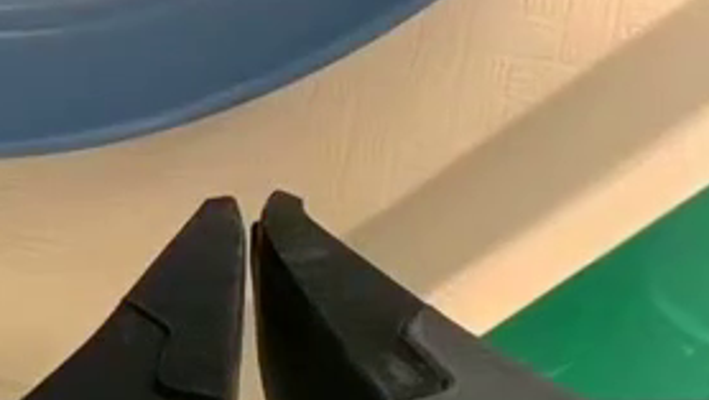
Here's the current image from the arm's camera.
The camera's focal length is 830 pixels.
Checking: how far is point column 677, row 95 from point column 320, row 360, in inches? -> approx 4.2 in
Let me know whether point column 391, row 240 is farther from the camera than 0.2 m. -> no
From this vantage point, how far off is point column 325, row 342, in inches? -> Point column 325, row 342 sits about 2.8 in away.
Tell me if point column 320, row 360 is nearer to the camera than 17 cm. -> yes
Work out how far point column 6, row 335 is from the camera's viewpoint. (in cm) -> Depth: 15.4 cm.
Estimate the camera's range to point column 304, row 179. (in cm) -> About 15.5 cm.
